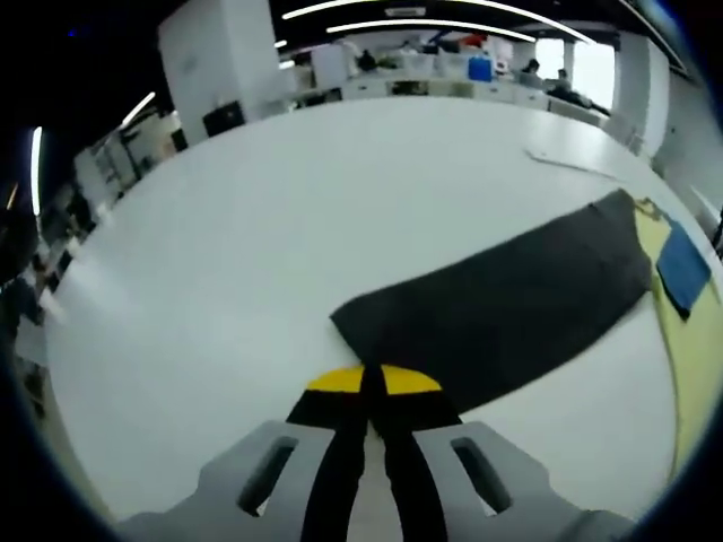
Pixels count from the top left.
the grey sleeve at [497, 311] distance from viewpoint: 0.138m
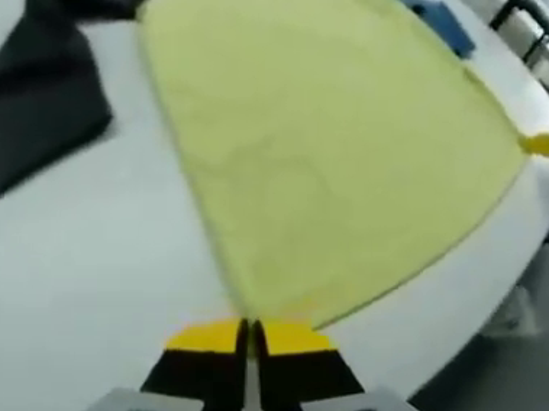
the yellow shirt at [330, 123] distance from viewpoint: 0.185m
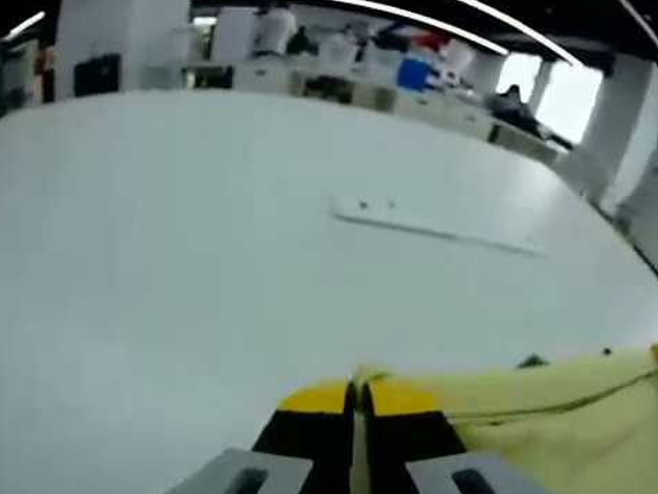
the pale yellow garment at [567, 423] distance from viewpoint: 0.117m
